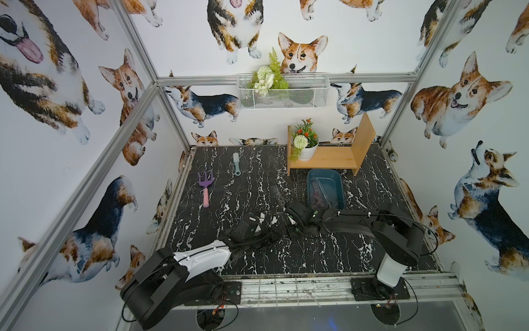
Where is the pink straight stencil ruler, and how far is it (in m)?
(318, 200), 0.998 m
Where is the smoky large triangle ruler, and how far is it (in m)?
(320, 199), 0.998 m
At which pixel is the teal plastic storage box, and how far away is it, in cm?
(325, 187), 105.6 cm
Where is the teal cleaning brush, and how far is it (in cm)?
(235, 154), 118.1 cm
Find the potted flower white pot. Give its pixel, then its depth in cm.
(305, 141), 93.4 cm
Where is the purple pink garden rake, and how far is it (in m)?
(206, 199), 0.996 m
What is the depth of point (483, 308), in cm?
69.3
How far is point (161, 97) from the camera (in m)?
0.977
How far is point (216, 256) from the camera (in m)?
0.569
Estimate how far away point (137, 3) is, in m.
0.737
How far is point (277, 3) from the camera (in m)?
0.750
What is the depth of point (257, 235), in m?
0.758
